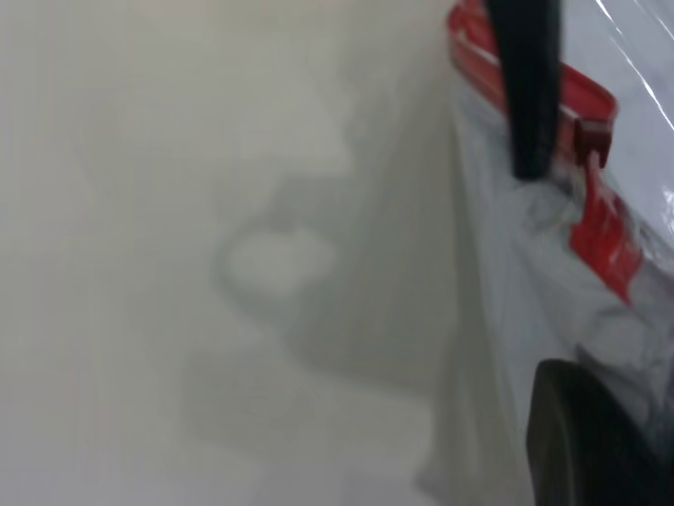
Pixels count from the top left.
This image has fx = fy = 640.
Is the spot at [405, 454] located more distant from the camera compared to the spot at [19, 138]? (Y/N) N
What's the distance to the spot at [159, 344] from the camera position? 0.249 meters
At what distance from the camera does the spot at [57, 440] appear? 0.234 meters
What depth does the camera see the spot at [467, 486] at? 0.220 meters
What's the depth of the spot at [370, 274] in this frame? 0.259 meters
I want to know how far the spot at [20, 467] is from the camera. 0.230 meters
